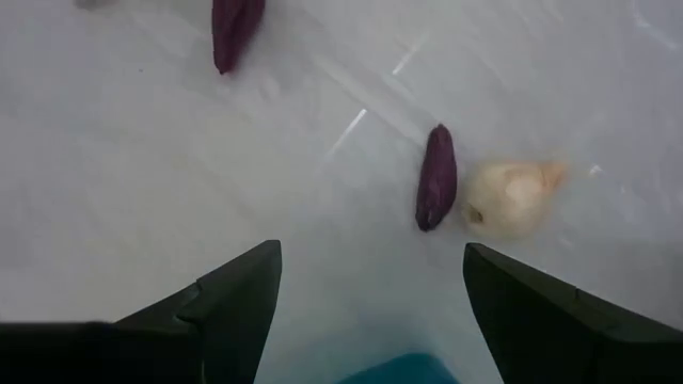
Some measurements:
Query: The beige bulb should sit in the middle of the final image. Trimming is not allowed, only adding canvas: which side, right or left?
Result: right
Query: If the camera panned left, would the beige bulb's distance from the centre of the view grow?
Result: yes
